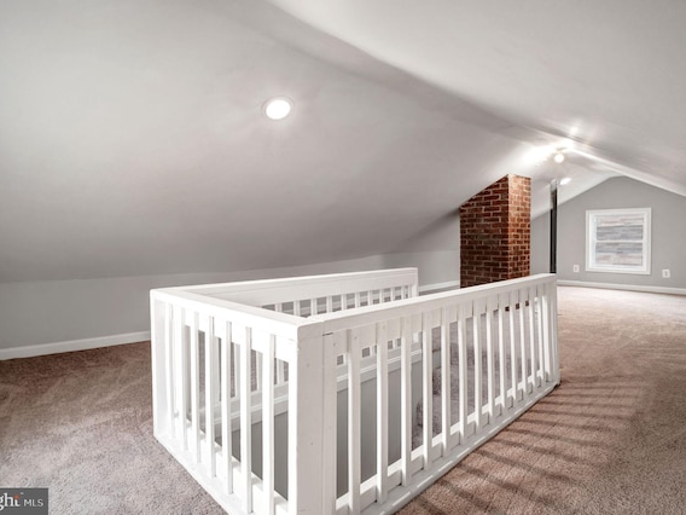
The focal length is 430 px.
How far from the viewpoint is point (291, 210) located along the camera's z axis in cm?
390

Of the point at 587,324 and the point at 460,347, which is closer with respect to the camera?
the point at 460,347

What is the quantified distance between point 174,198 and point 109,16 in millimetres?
1413

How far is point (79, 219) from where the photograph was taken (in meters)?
2.97

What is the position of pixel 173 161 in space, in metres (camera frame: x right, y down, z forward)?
(-1.08, -0.61, 2.76)

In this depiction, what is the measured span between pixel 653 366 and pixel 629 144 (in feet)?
5.20

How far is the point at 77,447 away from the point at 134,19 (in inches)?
76.5

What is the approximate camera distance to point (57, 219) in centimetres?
290

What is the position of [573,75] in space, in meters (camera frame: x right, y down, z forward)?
(0.83, -0.65, 1.53)

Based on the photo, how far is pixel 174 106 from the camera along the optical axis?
7.89ft

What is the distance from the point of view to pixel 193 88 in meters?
2.36

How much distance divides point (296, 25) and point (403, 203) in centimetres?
279

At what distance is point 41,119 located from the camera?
2181 millimetres

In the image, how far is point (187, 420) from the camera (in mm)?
1998

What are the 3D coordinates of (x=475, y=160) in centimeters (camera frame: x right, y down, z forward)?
(136, -100, 439)

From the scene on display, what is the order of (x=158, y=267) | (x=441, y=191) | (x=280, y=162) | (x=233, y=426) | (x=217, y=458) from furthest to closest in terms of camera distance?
(x=441, y=191)
(x=158, y=267)
(x=280, y=162)
(x=233, y=426)
(x=217, y=458)

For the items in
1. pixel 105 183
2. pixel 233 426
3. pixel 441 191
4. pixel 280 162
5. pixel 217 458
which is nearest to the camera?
pixel 217 458

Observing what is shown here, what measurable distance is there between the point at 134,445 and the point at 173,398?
0.27m

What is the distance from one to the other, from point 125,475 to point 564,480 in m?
1.73

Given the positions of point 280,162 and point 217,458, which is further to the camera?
point 280,162

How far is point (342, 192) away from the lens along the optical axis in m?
3.96

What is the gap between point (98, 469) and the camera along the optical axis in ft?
5.95

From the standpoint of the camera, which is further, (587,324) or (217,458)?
(587,324)
